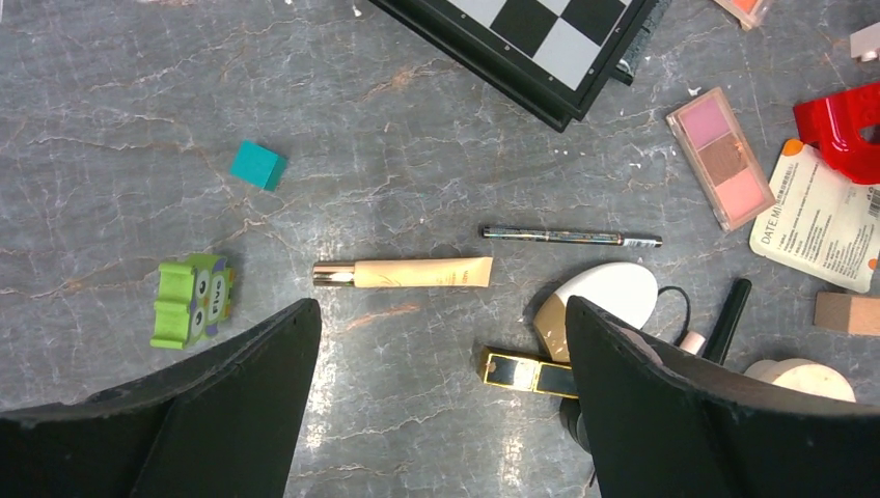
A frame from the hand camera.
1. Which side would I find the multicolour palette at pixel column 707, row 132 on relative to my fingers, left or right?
From what I can see, right.
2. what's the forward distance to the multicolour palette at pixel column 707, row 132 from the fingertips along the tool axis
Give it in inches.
About 8.3in, forward only.
